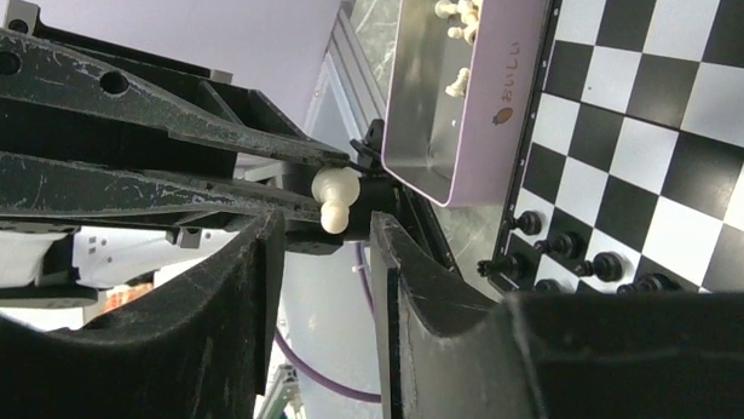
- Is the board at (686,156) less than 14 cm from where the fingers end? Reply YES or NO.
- NO
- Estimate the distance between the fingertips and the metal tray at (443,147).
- 32.3 cm
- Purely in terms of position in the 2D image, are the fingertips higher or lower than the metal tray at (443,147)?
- lower
